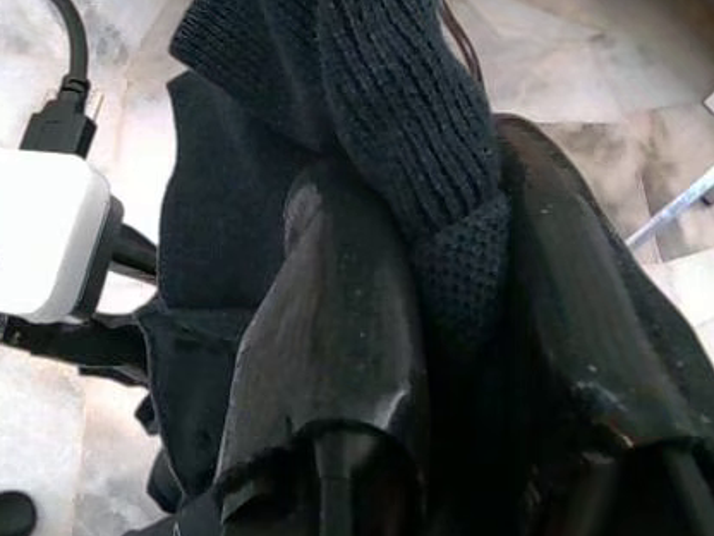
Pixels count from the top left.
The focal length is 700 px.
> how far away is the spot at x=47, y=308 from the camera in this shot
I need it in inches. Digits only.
9
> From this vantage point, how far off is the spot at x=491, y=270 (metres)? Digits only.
0.06
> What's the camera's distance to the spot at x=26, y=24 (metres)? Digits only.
1.14
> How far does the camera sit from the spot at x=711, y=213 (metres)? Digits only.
1.25
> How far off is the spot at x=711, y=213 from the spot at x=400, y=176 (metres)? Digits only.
1.34
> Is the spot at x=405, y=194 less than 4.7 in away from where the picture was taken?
yes
